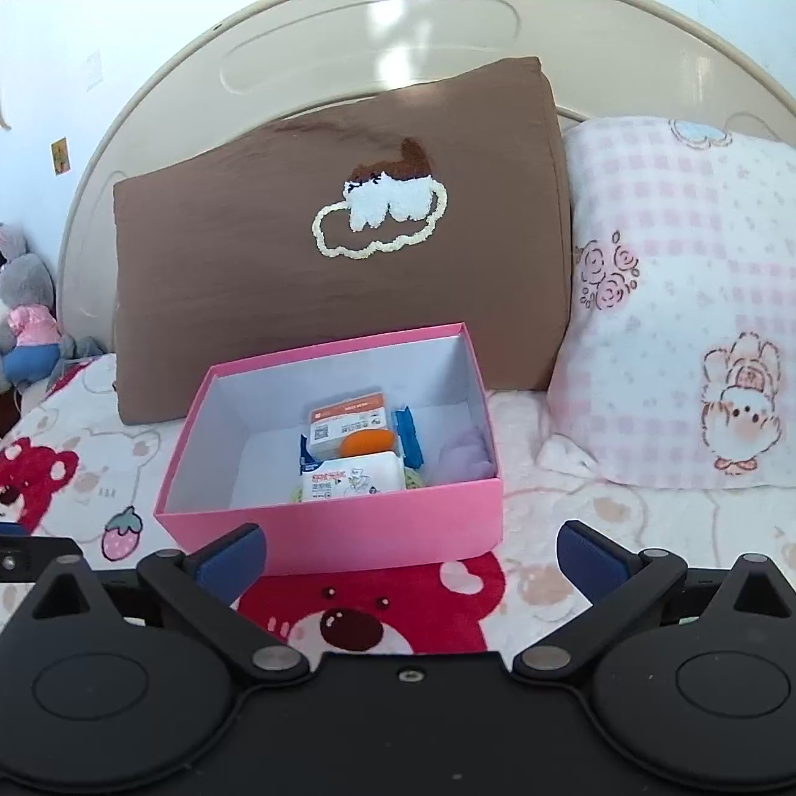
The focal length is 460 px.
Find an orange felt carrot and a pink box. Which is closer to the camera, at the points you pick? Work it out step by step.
Orange felt carrot: pixel (369, 440), depth ≈ 40.8 cm
Pink box: pixel (232, 471), depth ≈ 47.9 cm
Depths: 40.8 < 47.9
Closer to the camera: orange felt carrot
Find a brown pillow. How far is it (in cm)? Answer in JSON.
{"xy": [223, 236], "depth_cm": 47.4}
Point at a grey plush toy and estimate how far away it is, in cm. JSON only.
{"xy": [29, 343], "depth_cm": 80.3}
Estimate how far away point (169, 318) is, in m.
0.505
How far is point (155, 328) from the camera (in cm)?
51.3
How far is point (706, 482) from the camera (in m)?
0.367
